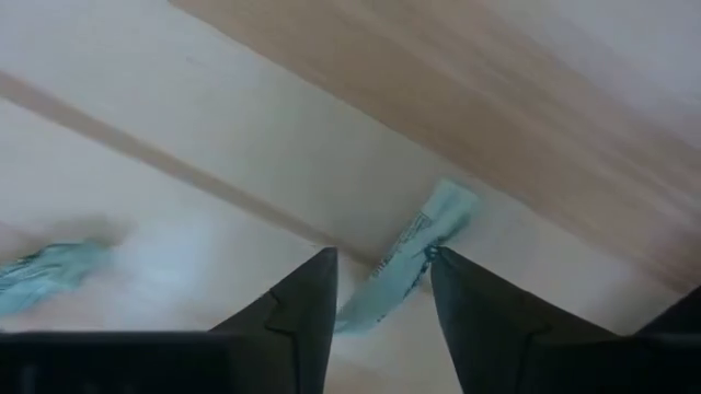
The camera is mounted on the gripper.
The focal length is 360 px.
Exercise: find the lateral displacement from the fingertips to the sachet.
right 0.3 inches
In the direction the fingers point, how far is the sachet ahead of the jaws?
around 0.3 inches
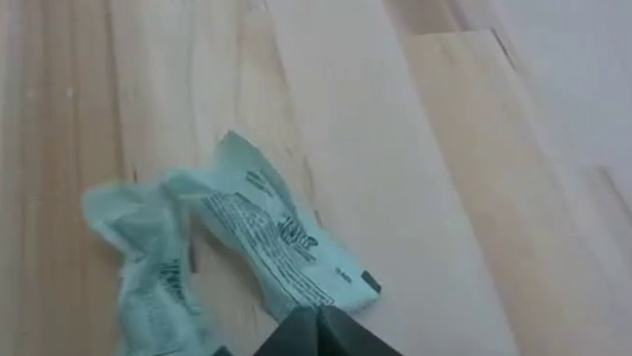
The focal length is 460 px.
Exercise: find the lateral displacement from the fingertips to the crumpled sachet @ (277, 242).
left 0.4 inches
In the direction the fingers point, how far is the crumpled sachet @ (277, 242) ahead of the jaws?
around 0.7 inches
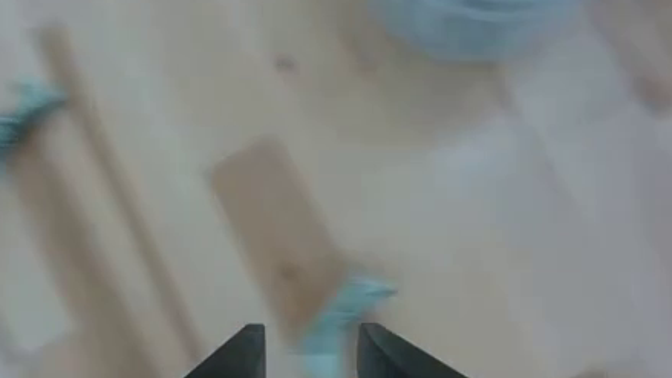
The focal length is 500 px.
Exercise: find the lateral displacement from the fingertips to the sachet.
right 0.8 inches
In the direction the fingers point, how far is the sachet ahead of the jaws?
around 3.8 inches
